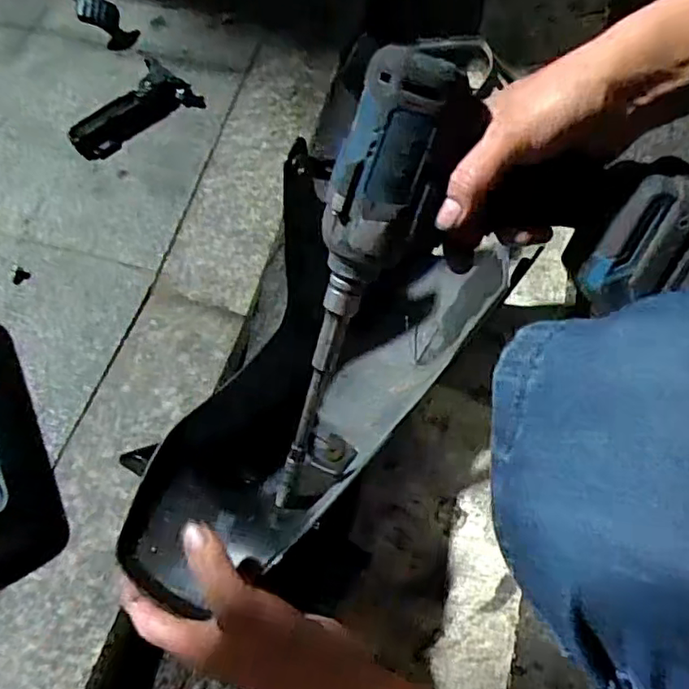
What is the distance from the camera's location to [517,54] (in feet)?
2.554

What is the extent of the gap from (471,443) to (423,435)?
4.5cm

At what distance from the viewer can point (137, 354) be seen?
60.4cm

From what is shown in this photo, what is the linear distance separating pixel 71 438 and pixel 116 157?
33.8 centimetres

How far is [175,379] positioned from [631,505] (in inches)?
19.82

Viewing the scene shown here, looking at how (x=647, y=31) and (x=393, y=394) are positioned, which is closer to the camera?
(x=647, y=31)

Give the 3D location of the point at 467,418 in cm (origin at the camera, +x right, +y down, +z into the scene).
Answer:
(11.7, 7.0, 56.8)

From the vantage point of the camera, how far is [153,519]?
1.371ft

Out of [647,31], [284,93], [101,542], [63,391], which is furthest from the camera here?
[284,93]

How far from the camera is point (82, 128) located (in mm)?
700

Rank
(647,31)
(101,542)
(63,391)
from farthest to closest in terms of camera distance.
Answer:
(63,391) > (101,542) > (647,31)

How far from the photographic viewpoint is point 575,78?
0.319 m

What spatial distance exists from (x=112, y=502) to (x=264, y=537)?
0.607ft

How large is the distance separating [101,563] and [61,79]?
58.4 cm

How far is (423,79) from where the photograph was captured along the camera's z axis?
31.7cm

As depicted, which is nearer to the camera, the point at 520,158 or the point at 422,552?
the point at 520,158

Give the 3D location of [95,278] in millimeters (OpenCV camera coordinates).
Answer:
(-269, -71, 647)

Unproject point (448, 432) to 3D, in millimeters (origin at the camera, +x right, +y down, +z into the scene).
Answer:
(98, 83, 564)

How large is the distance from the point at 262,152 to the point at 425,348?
321 millimetres

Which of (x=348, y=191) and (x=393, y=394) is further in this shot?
(x=393, y=394)

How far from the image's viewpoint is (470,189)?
340mm

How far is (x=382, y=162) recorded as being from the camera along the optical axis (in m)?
0.337

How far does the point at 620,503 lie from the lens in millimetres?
160
